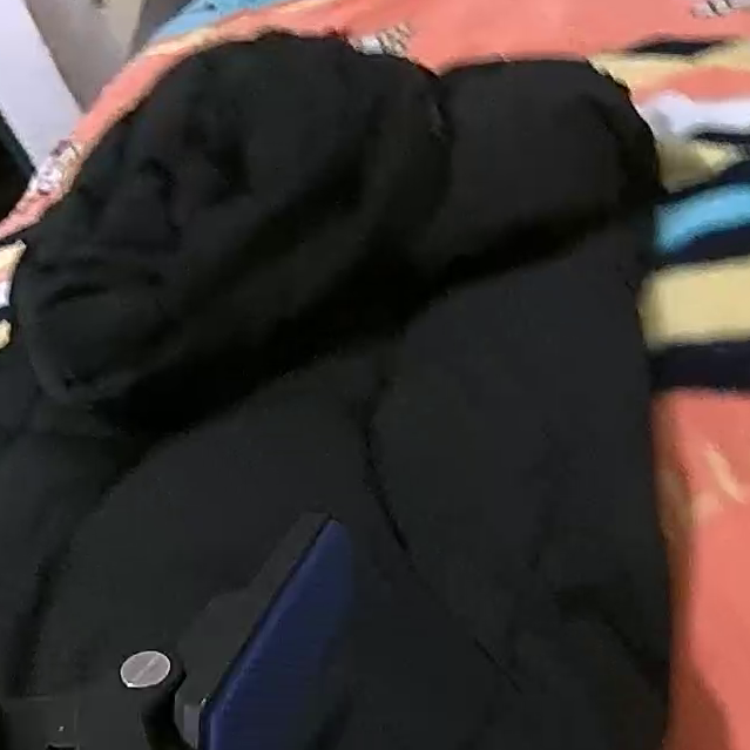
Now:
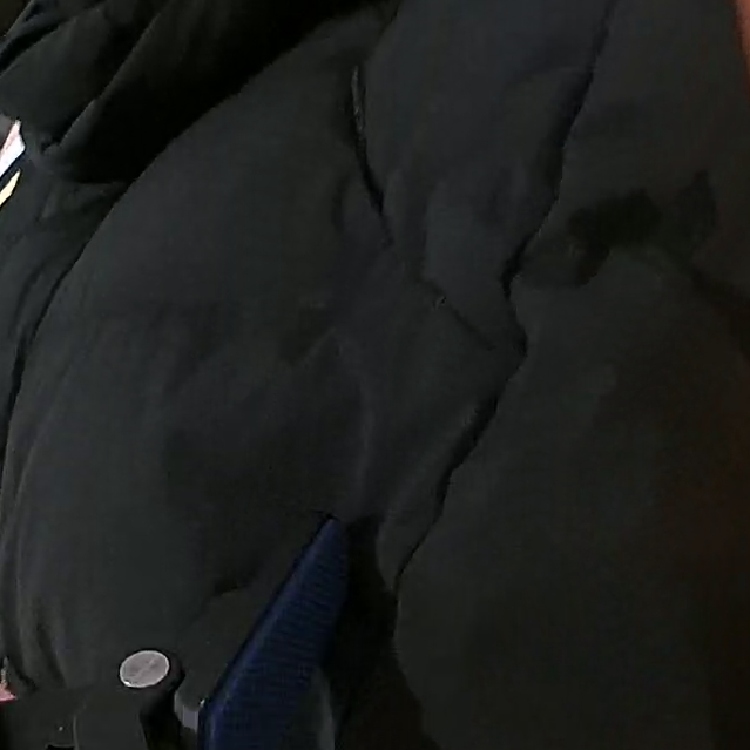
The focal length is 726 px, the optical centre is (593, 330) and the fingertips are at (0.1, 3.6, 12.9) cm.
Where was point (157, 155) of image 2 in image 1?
[181, 433]
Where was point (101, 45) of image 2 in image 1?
[149, 328]
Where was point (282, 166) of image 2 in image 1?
[326, 501]
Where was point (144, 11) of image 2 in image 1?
[190, 310]
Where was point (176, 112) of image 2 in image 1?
[196, 394]
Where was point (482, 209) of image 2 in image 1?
[495, 578]
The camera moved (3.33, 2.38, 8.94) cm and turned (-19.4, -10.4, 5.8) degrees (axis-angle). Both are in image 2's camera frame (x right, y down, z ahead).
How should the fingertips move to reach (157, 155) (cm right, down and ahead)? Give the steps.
Match in image 1: (181, 433)
Lens distortion: too large to triangulate
Estimated depth ~ 23.1 cm
Right of the camera ~ -16.4 cm
Down from the camera ~ -6.6 cm
Offset = (right, down, depth) - fingertips = (-16.4, -6.6, 23.1) - (0.1, 3.6, 12.9) = (-16.5, -10.2, 10.2) cm
Between the fingers? no
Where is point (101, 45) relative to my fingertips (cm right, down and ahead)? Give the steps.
Match in image 1: (149, 328)
Lens distortion: too large to triangulate
Estimated depth ~ 21.0 cm
Right of the camera ~ -18.4 cm
Down from the camera ~ -10.7 cm
Offset = (right, down, depth) - fingertips = (-18.4, -10.7, 21.0) - (0.1, 3.6, 12.9) = (-18.5, -14.3, 8.1) cm
Between the fingers? no
